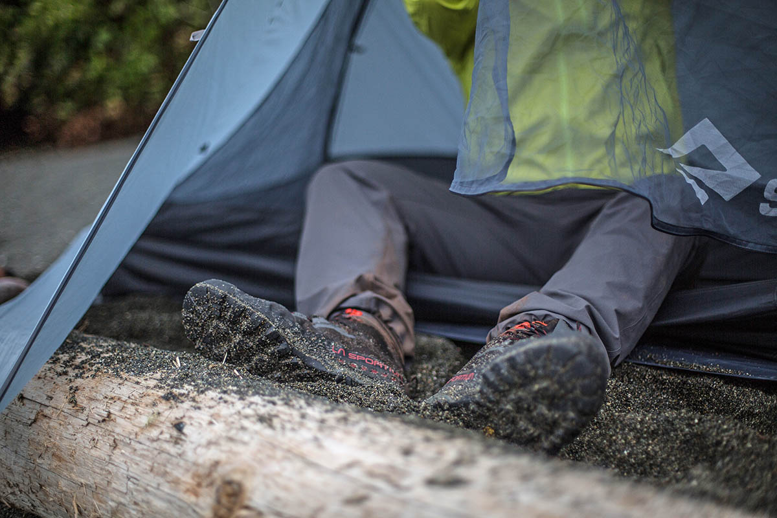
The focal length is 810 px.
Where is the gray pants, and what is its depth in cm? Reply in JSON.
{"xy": [485, 245], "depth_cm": 121.7}
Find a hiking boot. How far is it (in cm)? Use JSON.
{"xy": [291, 338], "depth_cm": 93.0}
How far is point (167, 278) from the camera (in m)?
1.428
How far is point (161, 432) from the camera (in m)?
0.823
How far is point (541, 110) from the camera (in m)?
0.916
